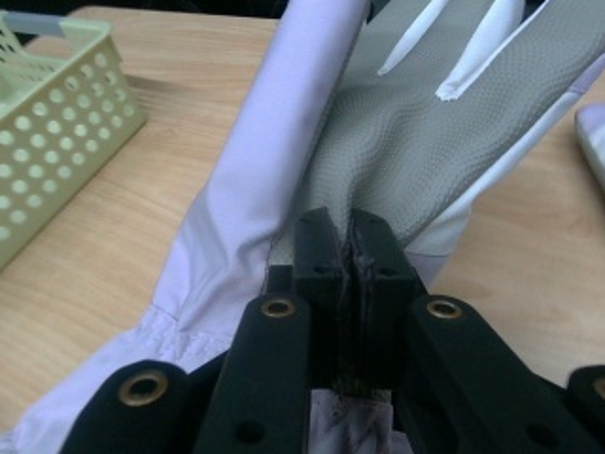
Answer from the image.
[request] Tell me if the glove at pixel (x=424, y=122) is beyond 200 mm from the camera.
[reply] No.
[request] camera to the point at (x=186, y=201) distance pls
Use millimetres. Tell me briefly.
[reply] Approximately 297 mm.
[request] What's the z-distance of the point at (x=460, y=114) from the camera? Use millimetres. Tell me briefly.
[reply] Roughly 128 mm from the viewpoint.
